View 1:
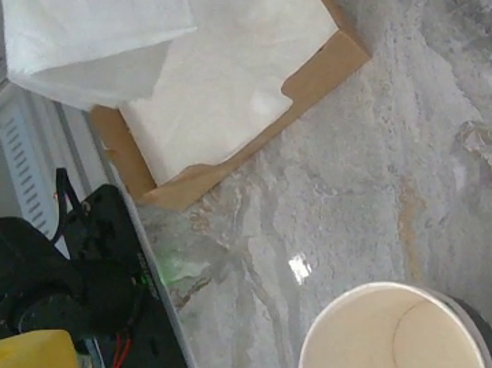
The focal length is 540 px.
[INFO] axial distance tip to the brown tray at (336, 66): 31.0 cm
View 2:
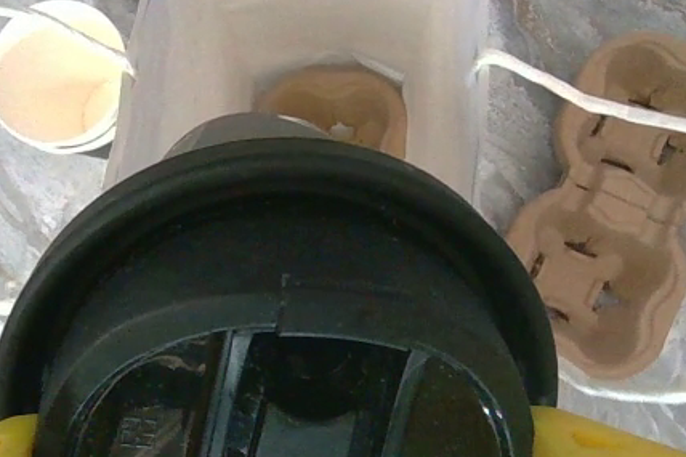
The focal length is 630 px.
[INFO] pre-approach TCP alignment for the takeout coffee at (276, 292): Left 0.1 cm and up 3.3 cm
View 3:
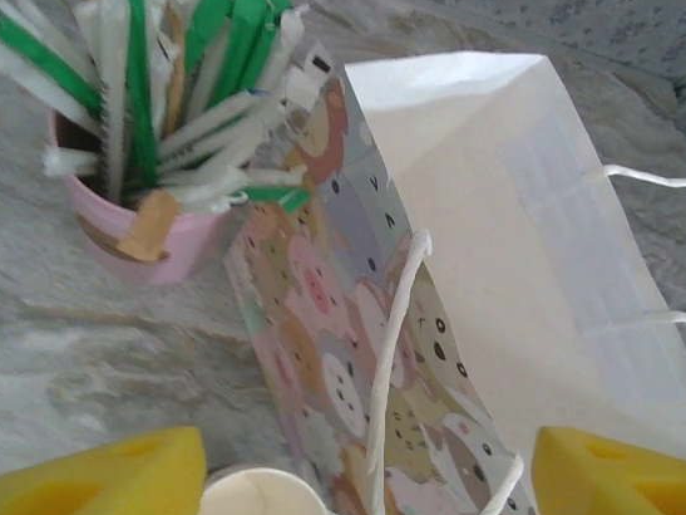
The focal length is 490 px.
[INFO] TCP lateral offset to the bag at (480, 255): Right 7.0 cm
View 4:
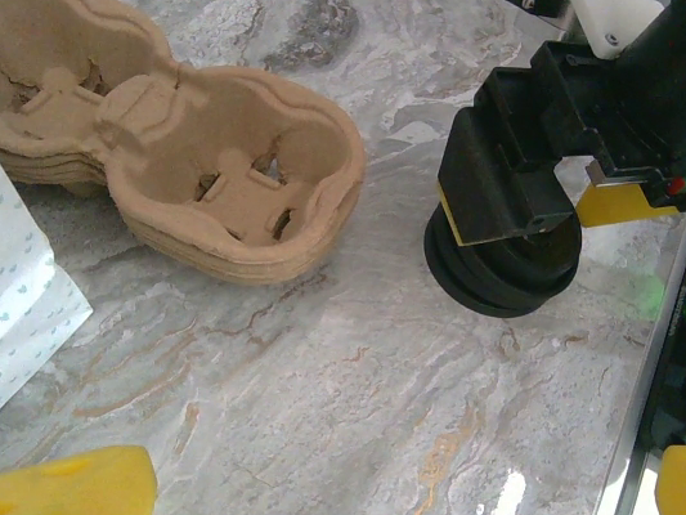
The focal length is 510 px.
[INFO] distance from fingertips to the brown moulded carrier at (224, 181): 22.5 cm
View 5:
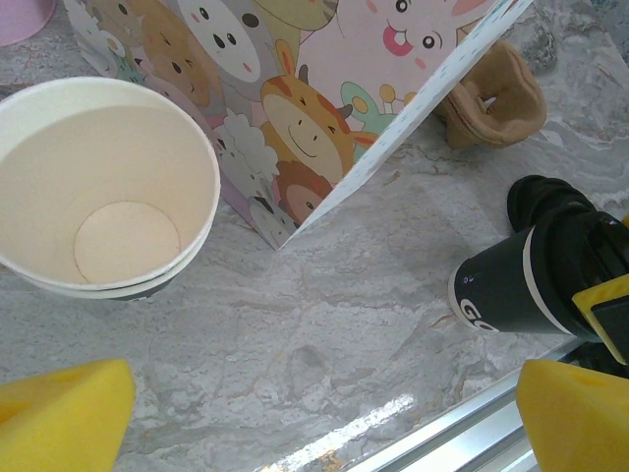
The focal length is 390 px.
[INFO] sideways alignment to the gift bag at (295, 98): Left 1.3 cm
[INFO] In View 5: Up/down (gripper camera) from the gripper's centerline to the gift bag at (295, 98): Up
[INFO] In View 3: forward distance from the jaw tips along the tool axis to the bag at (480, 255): 20.7 cm
